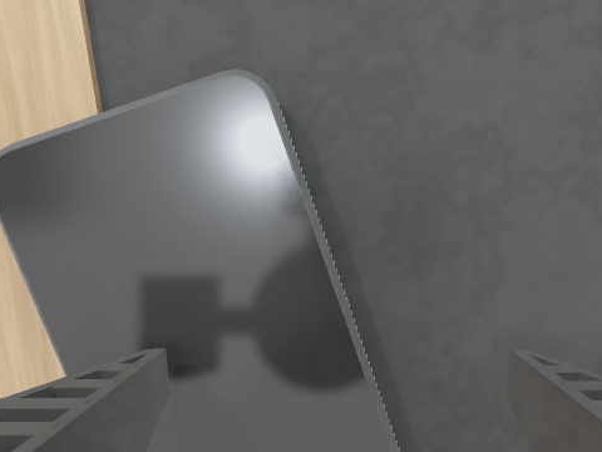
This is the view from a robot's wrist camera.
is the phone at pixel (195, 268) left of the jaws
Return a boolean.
True
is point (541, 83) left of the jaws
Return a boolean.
False
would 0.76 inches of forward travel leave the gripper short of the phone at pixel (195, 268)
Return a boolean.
False
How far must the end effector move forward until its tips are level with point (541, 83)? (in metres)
0.030
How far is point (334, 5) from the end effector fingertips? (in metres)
0.090
